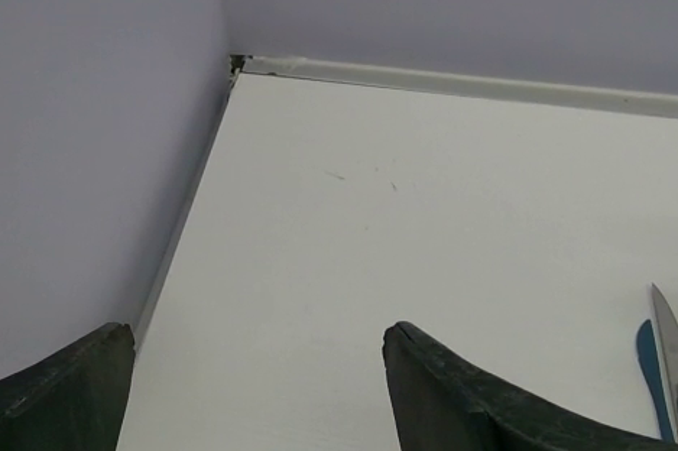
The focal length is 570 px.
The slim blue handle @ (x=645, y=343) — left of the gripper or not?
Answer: no
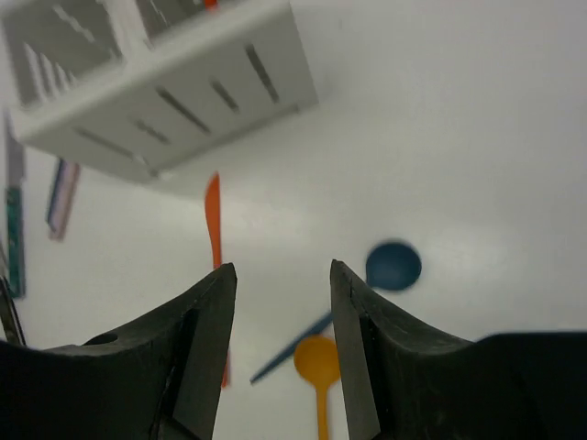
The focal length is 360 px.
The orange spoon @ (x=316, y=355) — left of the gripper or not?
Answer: no
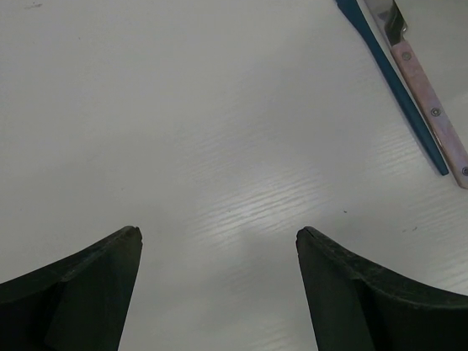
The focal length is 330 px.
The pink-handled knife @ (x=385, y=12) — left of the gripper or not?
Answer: no
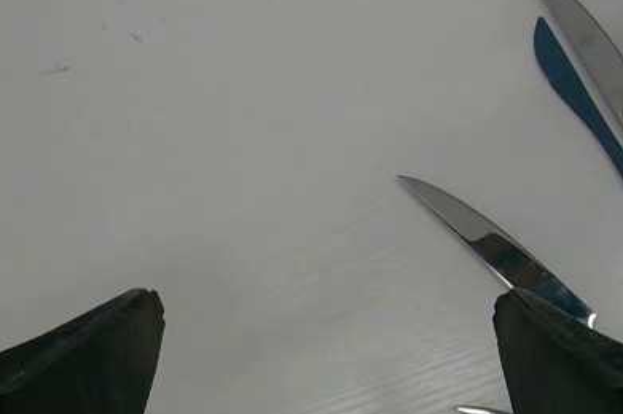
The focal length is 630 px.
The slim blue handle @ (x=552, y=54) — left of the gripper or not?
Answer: no
